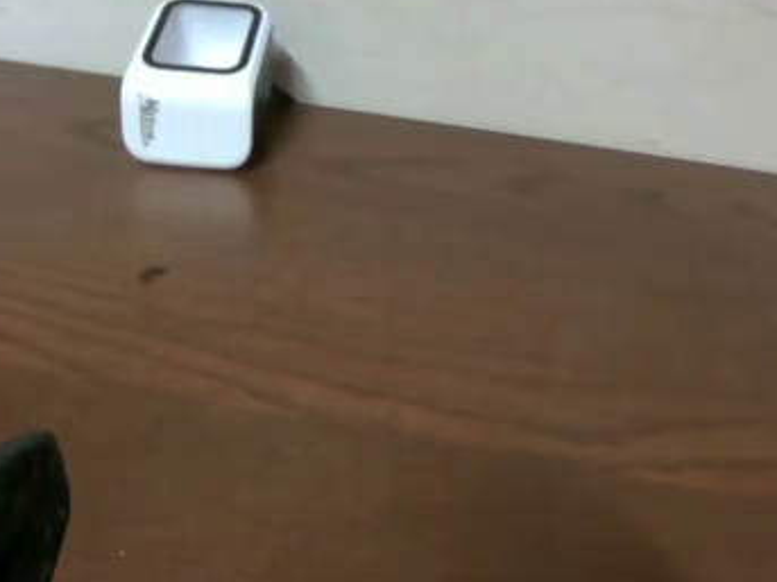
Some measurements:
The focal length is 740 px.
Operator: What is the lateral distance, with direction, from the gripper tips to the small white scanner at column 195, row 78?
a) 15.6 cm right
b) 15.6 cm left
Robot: b
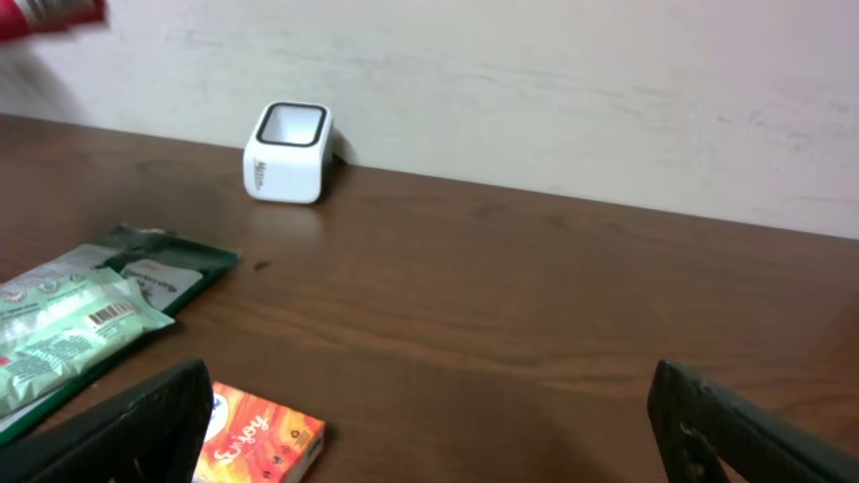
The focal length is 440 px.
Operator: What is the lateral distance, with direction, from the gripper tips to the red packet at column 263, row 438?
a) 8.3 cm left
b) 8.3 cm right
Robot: a
